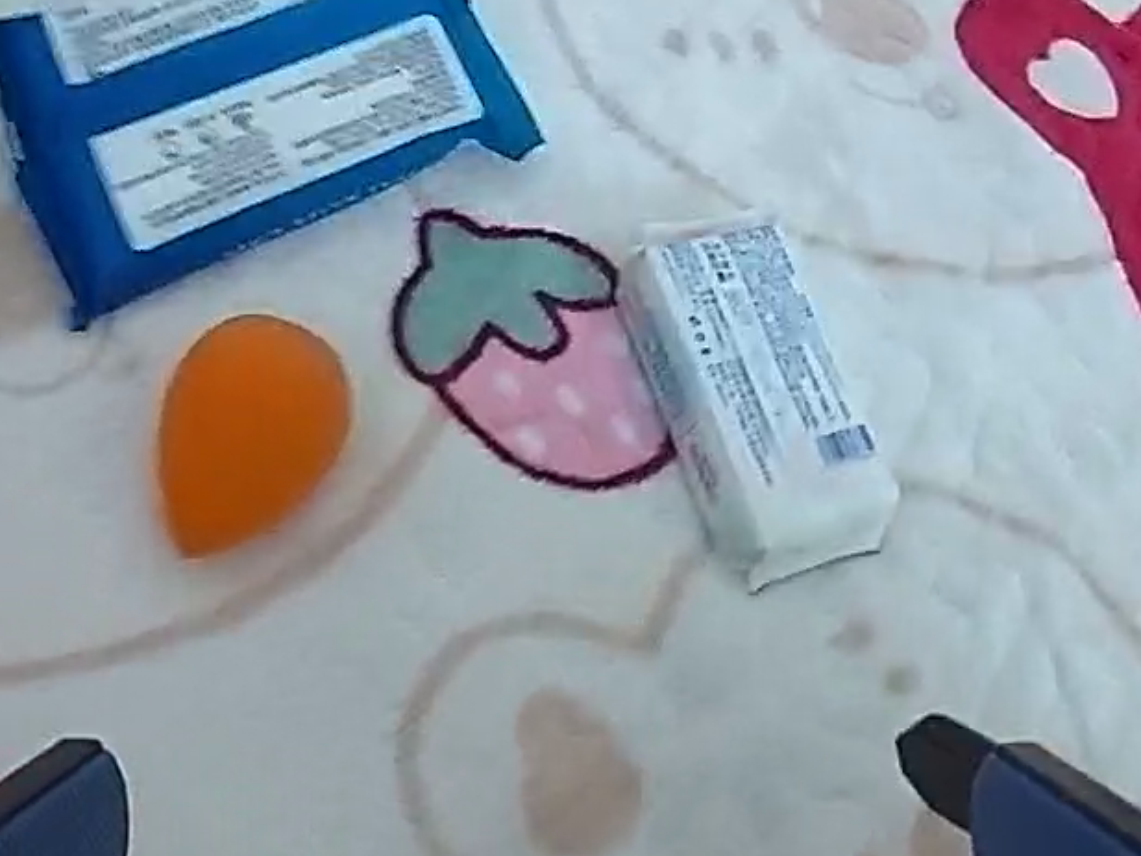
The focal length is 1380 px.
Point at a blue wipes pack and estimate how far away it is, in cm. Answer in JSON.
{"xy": [191, 115], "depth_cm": 31.7}
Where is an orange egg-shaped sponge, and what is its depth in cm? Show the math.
Location: (252, 424)
Opposite edges: (254, 315), (254, 537)
Size in pixels = 537 − 315 = 222 px
Real size ≈ 4.7 cm
Depth = focal length × real size / size in pixels = 1380 × 4.7 / 222 = 29.2 cm
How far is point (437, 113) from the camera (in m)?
0.331
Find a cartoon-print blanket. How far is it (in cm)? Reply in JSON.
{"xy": [520, 825], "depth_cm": 28.8}
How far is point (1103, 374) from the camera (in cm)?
37.8
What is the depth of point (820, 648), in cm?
32.2
